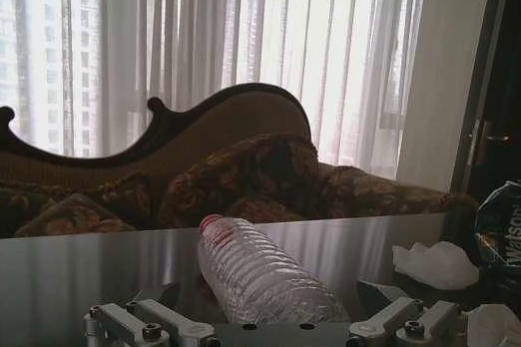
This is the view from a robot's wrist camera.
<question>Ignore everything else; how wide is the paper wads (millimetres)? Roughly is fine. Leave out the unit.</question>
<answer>44</answer>
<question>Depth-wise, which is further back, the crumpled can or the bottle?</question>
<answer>crumpled can</answer>
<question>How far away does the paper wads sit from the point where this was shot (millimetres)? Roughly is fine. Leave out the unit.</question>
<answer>377</answer>
